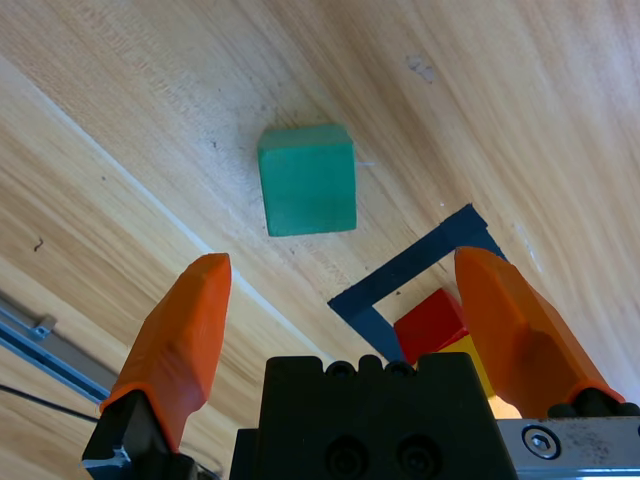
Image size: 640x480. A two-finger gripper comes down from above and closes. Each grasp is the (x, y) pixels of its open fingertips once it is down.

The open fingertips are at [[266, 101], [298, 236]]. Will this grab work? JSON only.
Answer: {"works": true}

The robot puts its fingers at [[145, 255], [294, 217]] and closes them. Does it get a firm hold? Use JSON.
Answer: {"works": false, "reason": "finger_hits_object"}

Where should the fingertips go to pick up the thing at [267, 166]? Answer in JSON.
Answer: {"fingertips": [[244, 178], [370, 166]]}

